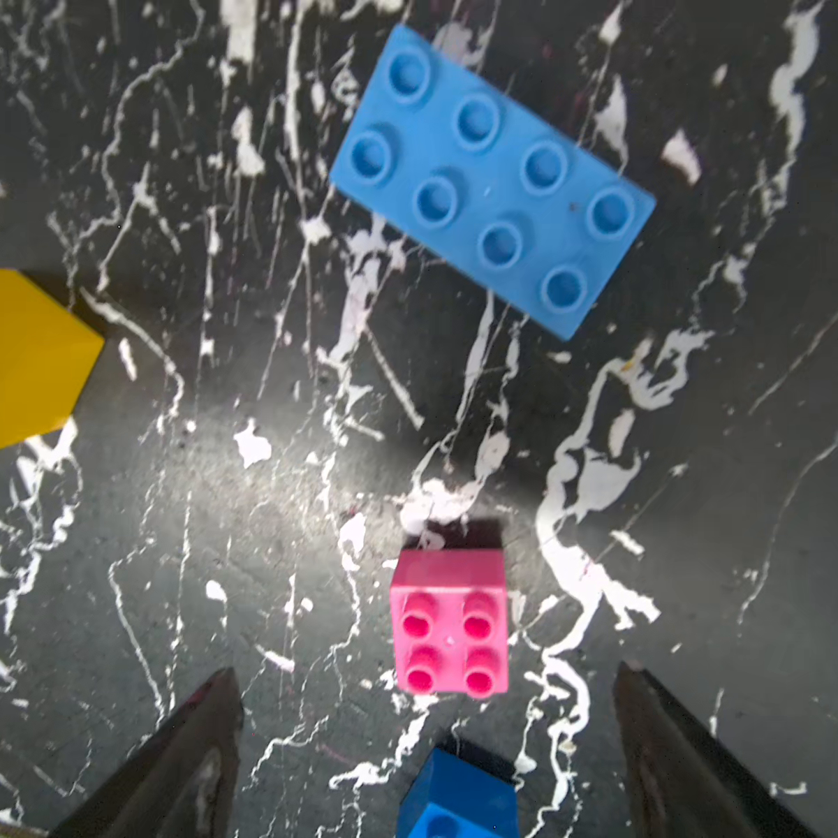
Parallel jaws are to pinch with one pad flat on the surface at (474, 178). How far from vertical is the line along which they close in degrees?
Around 1 deg
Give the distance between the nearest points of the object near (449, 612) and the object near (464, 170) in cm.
Around 6.0 cm
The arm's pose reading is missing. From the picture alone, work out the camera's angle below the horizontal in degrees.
Around 74 deg
